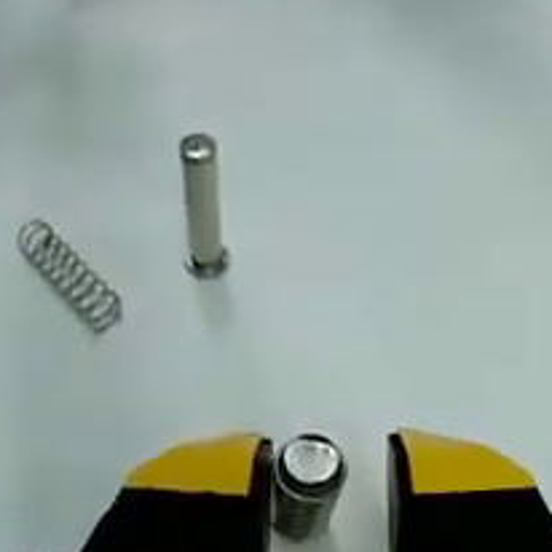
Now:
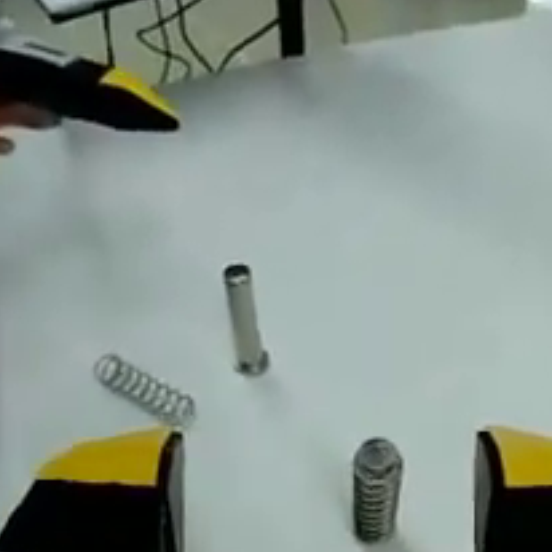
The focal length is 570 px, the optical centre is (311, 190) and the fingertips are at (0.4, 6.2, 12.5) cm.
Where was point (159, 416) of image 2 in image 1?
[78, 310]
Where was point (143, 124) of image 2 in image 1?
out of view
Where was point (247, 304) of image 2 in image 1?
[209, 186]
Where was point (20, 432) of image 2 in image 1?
out of view
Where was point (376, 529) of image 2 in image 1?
[304, 532]
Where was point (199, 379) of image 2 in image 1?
[134, 271]
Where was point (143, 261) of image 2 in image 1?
[119, 113]
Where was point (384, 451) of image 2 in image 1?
[322, 456]
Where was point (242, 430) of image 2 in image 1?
[172, 347]
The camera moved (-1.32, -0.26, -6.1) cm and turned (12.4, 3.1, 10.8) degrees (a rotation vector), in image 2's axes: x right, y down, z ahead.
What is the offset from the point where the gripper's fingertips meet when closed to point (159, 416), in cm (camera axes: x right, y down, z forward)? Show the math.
In image 1: (78, 310)
Lens distortion: significant, but it mostly cancels in the depth
Without the rotation = (78, 310) rotated by (-12.4, -3.1, -10.8) degrees = (62, 502)
Disparity in x = 62 - 159 = -97 px
Pixels from centre = 62 - 311 = -249 px
Depth = (focal length · move right - pixels from centre · move ahead) / disparity = (570 · (-1.32) - (-249) · (-6.1)) / (-97) = (-752.4 - 1518.9) / (-97) = -2271.3 / (-97) = 23.4 cm
Right of the camera ≈ -6.8 cm
Down from the camera ≈ 10.1 cm
From the fingertips = (right, down, depth) - fingertips = (-6.8, 10.1, 23.4) - (0.4, 6.2, 12.5) = (-7.2, 3.9, 10.9) cm
Between the fingers? no
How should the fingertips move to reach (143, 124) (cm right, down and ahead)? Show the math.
In image 1: out of view, so can't triangulate
Depth ≈ 27.9 cm
Right of the camera ≈ -8.5 cm
Down from the camera ≈ -3.4 cm
From the fingertips = (right, down, depth) - fingertips = (-8.5, -3.4, 27.9) - (0.4, 6.2, 12.5) = (-8.9, -9.6, 15.4) cm
Between the fingers? no
